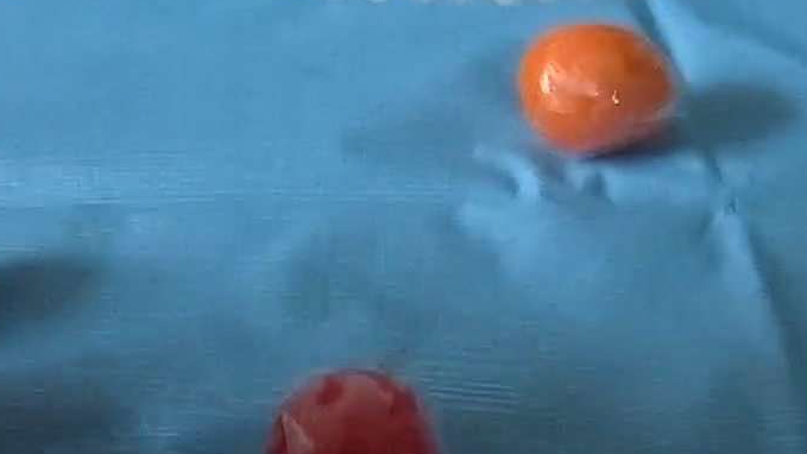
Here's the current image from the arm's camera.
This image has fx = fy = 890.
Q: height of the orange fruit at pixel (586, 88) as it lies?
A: 2.5 cm
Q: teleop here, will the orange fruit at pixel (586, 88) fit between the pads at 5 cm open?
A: Yep
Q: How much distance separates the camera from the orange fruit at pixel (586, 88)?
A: 20.4 cm
